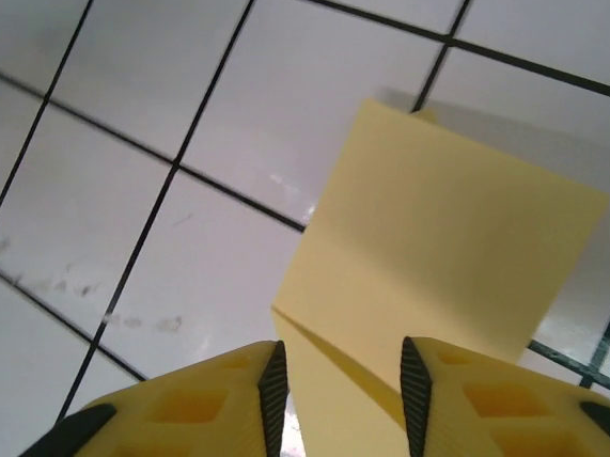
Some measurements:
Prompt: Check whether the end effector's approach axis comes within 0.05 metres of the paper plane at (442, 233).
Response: yes

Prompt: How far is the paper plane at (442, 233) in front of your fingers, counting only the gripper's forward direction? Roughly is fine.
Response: roughly 7 centimetres

